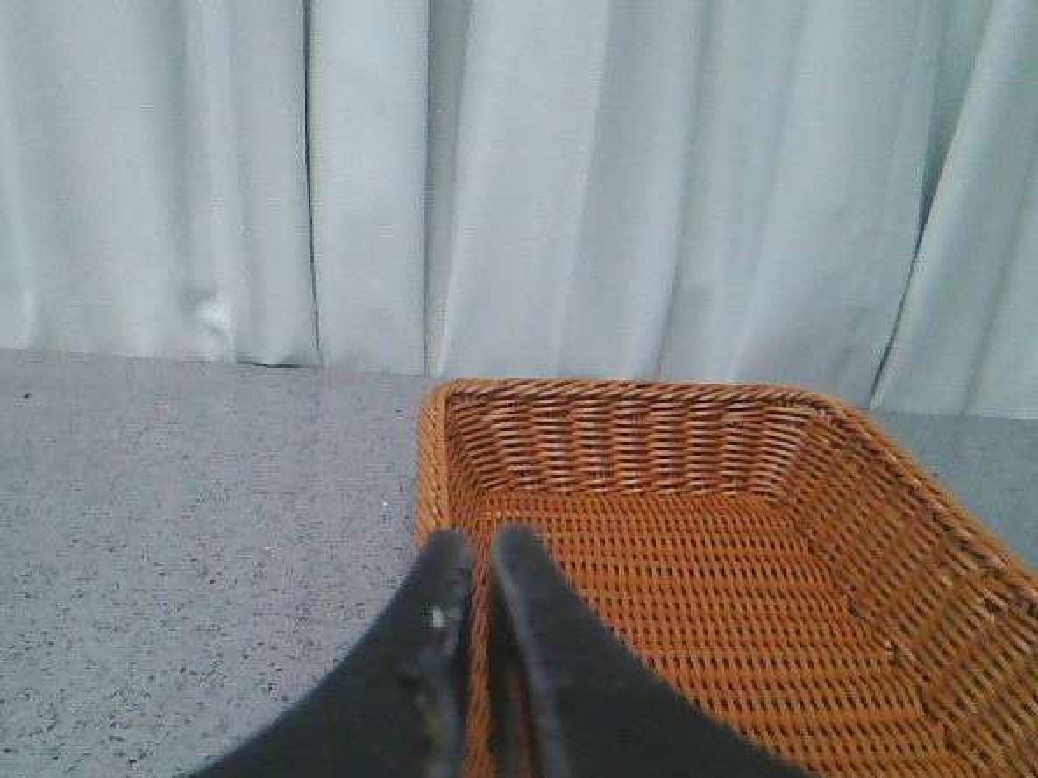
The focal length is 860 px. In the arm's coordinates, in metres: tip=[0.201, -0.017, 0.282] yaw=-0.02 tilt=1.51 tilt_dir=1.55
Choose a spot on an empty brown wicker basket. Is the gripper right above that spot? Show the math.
Empty brown wicker basket: at (898, 507)
Spot straight below the gripper: (475, 631)
Error right in the image ≈ 0.215 m
Error up in the image ≈ 0.254 m
Image right, in the arm's axes = (cos(yaw), sin(yaw)) = (cos(-0.02), sin(-0.02)) = (1.000, -0.020)
Image up, in the arm's axes = (-sin(yaw), cos(yaw)) = (0.020, 1.000)
Move = error right × image right + error up × image up = 0.215 × (1.000, -0.020) + 0.254 × (0.020, 1.000) = (0.220, 0.250) m
Target = tip + move = (0.201, -0.017) + (0.220, 0.250) = (0.421, 0.233) m
Length of the move = √(0.220² + 0.250²) = 0.333 m
Lined up (within 0.02 m)? 0.333 ≥ 0.02, so no
